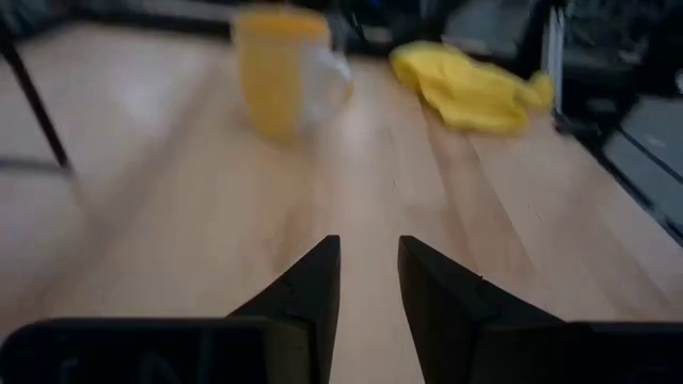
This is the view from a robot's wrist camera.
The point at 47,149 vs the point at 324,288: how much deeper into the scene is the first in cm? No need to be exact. Approx. 22 centimeters.
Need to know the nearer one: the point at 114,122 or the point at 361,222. The point at 361,222.
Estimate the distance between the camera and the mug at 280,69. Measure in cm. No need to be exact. Approx. 29 centimeters.
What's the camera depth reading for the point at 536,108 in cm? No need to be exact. Approx. 50 centimeters.
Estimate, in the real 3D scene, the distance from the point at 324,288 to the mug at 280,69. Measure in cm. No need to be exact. Approx. 26 centimeters.
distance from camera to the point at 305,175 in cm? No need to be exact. Approx. 31 centimeters.
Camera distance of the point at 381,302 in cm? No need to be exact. Approx. 22 centimeters.
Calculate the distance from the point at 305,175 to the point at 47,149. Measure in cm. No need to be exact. Approx. 22 centimeters.
